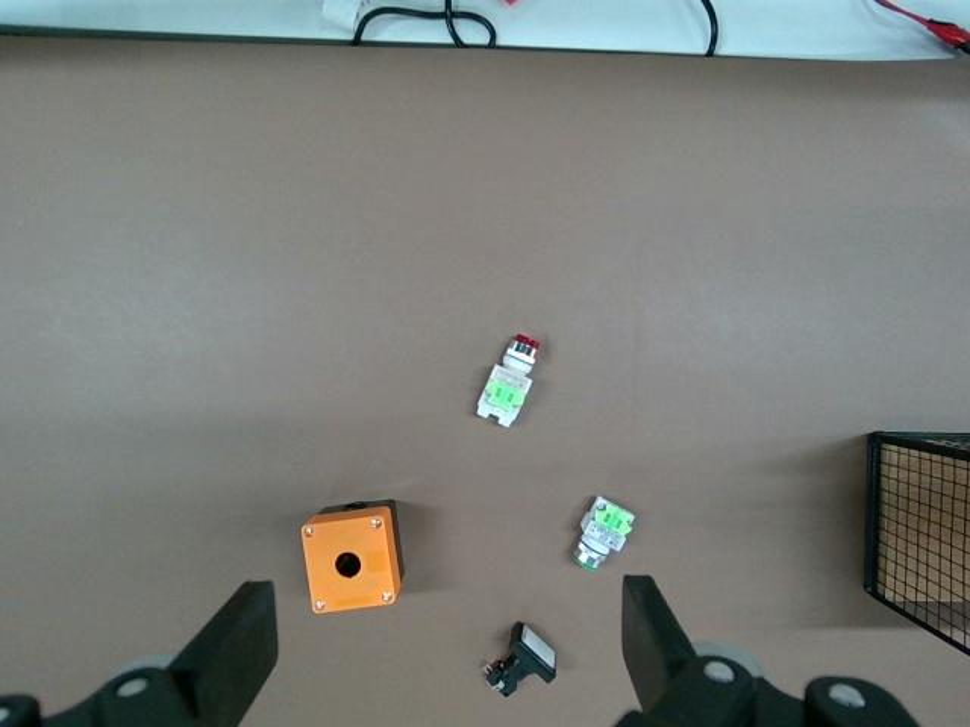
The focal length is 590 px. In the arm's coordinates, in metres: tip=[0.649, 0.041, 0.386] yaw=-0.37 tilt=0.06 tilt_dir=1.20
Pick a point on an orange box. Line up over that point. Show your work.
Orange box: at (352, 541)
Spot straight below the gripper: (480, 424)
Offset right in the image ≈ -0.110 m
Offset up in the image ≈ -0.090 m
Image right, in the arm's axes = (cos(yaw), sin(yaw)) = (cos(-0.37), sin(-0.37)) = (0.932, -0.362)
Image up, in the arm's axes = (-sin(yaw), cos(yaw)) = (0.362, 0.932)
Move = offset right × image right + offset up × image up = -0.110 × (0.932, -0.362) + (-0.090) × (0.362, 0.932) = (-0.135, -0.044) m
Target = tip + move = (0.649, 0.041) + (-0.135, -0.044) = (0.514, -0.003) m
Distance to move = √((-0.135)² + (-0.044)²) = 0.142 m
Lined up before moving (within 0.02 m)? 0.142 ≥ 0.02, so no
